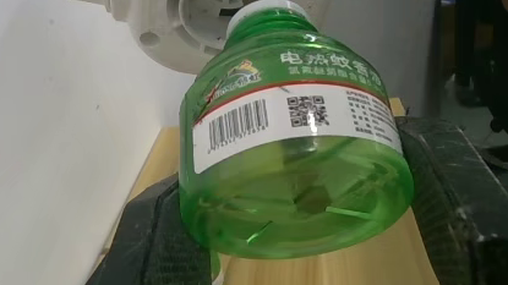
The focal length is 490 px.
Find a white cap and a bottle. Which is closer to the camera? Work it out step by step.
White cap: pixel (271, 3), depth ≈ 10.6 cm
Bottle: pixel (295, 170), depth ≈ 7.5 cm
Depths: 7.5 < 10.6
Closer: bottle
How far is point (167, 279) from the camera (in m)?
0.071
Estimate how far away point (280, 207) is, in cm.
8.3
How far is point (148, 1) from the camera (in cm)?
12.1
